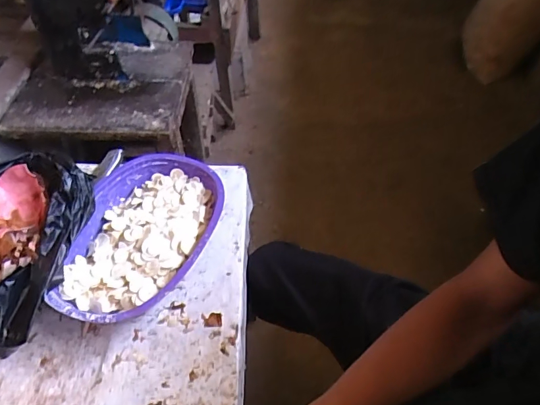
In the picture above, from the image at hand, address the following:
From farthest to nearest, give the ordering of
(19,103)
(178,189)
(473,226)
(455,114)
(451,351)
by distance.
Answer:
(455,114) > (473,226) > (19,103) > (178,189) > (451,351)

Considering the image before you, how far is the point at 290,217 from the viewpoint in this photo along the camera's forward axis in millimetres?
1534

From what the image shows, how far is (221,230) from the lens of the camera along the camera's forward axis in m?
0.702

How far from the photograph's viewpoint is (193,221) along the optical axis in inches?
25.49

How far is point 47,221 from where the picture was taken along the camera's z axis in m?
0.578

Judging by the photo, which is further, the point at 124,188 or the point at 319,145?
the point at 319,145

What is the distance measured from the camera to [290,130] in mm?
1754

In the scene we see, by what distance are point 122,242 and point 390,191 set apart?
1.187m

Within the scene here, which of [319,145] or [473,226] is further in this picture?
[319,145]

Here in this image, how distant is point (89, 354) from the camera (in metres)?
0.566

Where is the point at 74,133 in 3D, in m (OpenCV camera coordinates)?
(-0.404, -0.142, 0.853)

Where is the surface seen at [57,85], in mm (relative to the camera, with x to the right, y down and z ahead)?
(-474, -260, 924)

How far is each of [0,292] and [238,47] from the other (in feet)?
4.604

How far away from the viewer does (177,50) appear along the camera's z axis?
1.022m

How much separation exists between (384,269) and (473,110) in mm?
775

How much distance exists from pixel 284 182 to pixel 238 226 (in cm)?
91.8

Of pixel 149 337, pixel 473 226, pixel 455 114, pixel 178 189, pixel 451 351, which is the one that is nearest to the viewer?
pixel 451 351

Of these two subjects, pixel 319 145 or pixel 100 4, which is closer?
pixel 100 4

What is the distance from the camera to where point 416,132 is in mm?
1723

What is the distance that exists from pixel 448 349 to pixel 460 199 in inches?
50.43

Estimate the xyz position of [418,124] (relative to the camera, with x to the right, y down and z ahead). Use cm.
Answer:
(63.1, -33.0, 177.7)

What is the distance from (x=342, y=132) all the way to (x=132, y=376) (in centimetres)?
146.7

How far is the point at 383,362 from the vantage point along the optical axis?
412 mm
